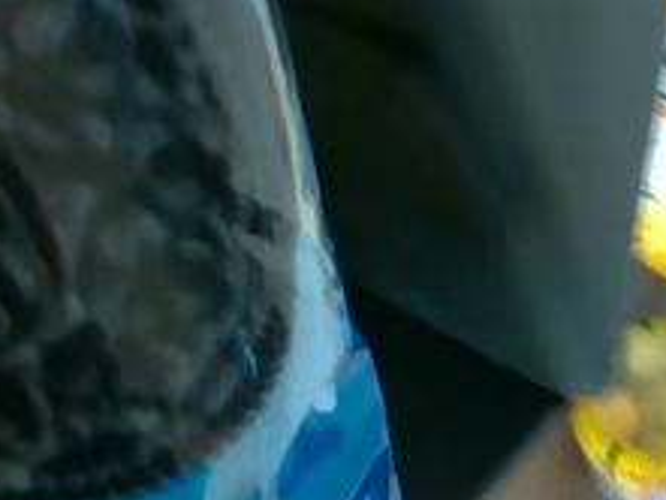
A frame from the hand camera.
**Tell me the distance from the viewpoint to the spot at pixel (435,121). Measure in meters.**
Approx. 0.129 m

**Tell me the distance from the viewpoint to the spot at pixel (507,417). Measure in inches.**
Approx. 6.0 in

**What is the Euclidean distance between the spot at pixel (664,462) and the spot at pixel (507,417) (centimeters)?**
Approx. 18.4 cm

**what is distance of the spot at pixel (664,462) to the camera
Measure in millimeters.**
Approx. 317 mm

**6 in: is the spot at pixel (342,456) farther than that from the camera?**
No

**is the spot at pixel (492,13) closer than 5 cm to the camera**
No

